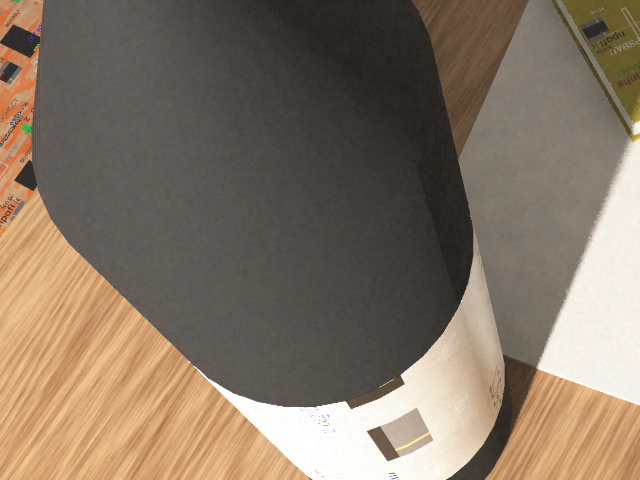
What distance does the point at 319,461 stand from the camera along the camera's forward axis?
34.6cm

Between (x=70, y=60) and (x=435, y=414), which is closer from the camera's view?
(x=70, y=60)

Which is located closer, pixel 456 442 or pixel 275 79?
pixel 275 79

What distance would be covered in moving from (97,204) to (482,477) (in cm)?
24.8

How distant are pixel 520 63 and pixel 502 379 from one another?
166 mm

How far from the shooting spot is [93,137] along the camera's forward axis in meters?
0.203

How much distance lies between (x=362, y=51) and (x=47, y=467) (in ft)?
1.027

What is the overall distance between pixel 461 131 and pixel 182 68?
31.3 cm

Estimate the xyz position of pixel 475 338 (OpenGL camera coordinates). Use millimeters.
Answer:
(44, -28, -320)

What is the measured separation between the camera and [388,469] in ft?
1.157

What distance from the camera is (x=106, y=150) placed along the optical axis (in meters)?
0.203

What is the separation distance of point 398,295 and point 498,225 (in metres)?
0.224

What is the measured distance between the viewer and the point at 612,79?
463 mm

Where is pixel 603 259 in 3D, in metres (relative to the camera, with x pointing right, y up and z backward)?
(0.113, -0.008, -0.449)

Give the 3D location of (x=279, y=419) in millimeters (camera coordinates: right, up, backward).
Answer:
(-11, -48, -304)

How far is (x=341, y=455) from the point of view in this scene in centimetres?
33.4

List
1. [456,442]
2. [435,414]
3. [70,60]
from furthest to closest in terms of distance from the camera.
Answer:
[456,442], [435,414], [70,60]

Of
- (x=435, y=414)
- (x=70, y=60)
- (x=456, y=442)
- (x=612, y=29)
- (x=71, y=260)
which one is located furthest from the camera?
(x=71, y=260)

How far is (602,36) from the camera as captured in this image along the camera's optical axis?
473 millimetres

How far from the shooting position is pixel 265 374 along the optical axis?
26.4 centimetres

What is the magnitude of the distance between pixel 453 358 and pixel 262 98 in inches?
5.20

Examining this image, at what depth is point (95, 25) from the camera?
0.186 meters
